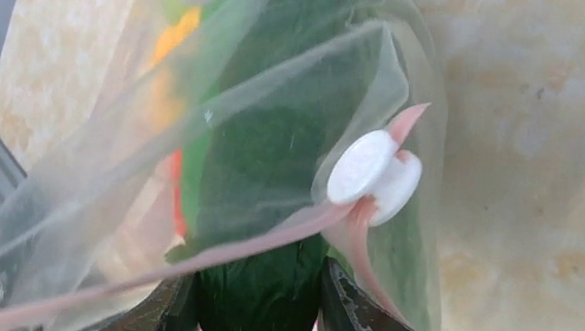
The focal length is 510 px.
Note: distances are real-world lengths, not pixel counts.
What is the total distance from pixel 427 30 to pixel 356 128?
0.140m

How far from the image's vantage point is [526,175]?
0.225 metres

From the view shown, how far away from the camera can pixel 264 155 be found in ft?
0.431

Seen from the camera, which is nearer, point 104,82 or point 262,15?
point 262,15

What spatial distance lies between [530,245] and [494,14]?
10.6cm

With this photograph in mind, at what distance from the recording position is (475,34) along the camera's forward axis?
24.6cm

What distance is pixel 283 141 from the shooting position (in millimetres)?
133

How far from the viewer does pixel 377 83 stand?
147mm

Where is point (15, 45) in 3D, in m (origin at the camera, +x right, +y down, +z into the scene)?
(-0.300, -0.130, 0.550)

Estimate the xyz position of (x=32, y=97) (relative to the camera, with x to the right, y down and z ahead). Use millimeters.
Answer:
(-265, -69, 516)

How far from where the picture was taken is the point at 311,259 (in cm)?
13.0

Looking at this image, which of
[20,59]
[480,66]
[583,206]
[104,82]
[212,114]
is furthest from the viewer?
[20,59]

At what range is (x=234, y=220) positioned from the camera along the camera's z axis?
0.418 feet

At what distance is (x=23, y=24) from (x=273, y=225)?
20.78 inches

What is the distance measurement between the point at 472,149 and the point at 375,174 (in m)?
0.131

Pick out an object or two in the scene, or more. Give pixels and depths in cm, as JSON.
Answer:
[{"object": "zip-top bag", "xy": [248, 90], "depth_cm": 13.1}, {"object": "dark cucumber", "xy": [258, 320], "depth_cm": 12.5}]

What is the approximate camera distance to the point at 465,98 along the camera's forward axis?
0.246 metres

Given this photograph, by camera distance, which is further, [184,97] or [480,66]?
[480,66]
